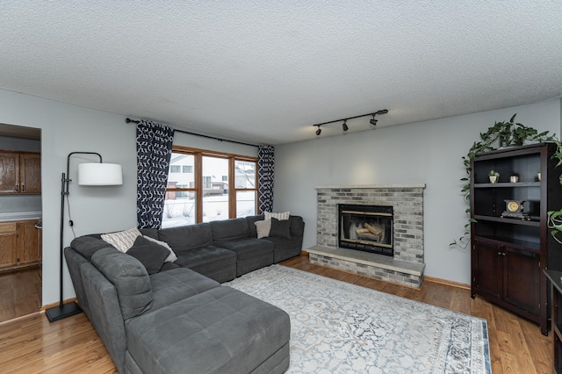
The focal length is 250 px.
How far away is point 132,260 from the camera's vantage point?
202 cm

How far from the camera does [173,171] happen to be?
4.39 metres

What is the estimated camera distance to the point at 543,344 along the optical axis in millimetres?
2287

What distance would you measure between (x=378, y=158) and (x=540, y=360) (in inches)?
123

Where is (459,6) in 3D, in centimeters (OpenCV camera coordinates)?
(107, -108, 148)

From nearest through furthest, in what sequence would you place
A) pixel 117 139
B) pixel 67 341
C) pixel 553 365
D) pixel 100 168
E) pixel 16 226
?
pixel 553 365, pixel 67 341, pixel 100 168, pixel 117 139, pixel 16 226

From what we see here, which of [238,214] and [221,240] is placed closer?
[221,240]

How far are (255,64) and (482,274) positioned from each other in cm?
365

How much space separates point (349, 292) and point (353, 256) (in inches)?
38.3

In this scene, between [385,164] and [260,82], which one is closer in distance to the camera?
[260,82]

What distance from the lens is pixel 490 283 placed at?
9.89ft

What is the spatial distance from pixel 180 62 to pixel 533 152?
3606 millimetres

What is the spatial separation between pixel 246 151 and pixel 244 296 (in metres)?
3.86

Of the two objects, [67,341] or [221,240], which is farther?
[221,240]

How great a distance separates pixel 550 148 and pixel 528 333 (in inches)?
73.2

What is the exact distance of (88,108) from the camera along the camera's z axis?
3326mm

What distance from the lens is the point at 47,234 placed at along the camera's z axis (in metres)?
3.03

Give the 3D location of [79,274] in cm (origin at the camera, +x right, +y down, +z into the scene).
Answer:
(-192, 83, 236)

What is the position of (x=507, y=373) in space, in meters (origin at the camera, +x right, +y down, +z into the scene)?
(1.78, 1.46, 1.93)

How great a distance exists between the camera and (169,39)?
1791 mm

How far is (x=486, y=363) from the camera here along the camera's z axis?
204 centimetres

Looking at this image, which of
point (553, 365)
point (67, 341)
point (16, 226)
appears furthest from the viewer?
point (16, 226)

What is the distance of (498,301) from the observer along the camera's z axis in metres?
2.90
